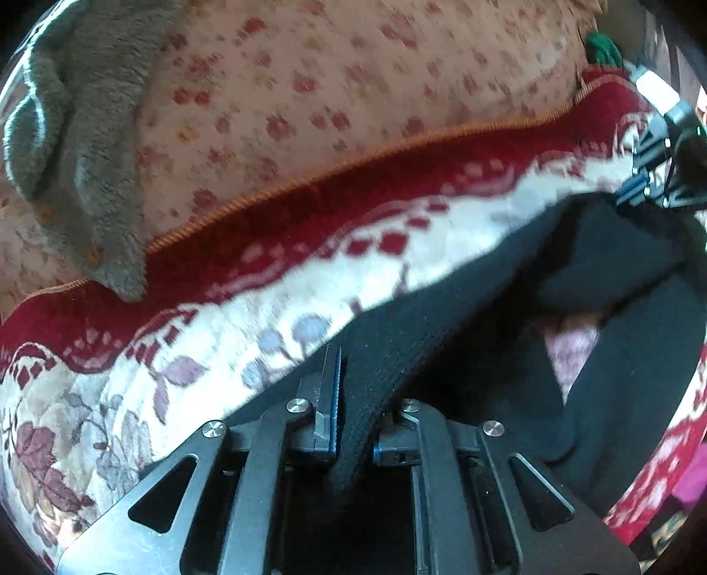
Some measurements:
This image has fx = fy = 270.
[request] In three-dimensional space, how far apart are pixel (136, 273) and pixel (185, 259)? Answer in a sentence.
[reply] The estimated distance from pixel (185, 259) to pixel (136, 273) is 0.066 metres.
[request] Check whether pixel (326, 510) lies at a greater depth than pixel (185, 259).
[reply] No.
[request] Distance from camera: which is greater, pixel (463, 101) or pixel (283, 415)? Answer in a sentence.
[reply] Of pixel (463, 101) and pixel (283, 415), the more distant from the viewpoint is pixel (463, 101).
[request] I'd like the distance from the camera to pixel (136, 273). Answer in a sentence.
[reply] From the lens, pixel (136, 273) is about 0.243 metres away.
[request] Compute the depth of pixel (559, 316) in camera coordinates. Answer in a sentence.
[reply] Judging by eye, pixel (559, 316) is 0.152 metres from the camera.
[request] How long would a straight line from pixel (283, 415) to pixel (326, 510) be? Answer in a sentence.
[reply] Taking depth into account, pixel (283, 415) and pixel (326, 510) are 0.034 metres apart.
